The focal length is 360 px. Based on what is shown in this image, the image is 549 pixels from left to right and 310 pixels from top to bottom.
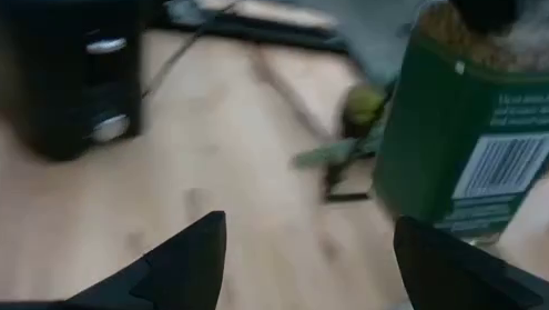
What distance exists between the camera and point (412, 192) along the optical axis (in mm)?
124

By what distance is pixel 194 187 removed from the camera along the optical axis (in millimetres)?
377

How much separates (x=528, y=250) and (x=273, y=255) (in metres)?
0.208

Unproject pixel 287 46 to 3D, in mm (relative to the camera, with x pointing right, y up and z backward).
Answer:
(25, 202, -676)

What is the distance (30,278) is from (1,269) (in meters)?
0.022

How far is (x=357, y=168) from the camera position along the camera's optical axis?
0.480m

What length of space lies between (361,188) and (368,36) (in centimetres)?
276.9

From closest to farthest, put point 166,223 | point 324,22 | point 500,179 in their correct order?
point 500,179 → point 166,223 → point 324,22

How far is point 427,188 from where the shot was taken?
117 mm

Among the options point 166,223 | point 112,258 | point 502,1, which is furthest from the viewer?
point 166,223

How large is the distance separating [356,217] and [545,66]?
34.0 cm

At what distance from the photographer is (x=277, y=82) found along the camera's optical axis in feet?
1.900

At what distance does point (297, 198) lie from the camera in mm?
411

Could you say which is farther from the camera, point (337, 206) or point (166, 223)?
point (337, 206)

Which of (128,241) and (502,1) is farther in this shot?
(128,241)

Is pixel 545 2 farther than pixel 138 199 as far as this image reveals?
No

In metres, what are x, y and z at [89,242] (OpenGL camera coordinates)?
(-0.156, -0.074, -0.301)

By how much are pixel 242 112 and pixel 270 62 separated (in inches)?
6.29

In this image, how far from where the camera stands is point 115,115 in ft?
1.165

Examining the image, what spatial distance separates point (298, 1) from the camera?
300.1cm

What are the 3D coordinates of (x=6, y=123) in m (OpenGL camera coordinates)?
(-0.261, 0.030, -0.351)

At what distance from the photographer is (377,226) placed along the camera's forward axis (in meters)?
0.418

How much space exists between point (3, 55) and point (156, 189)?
167 millimetres
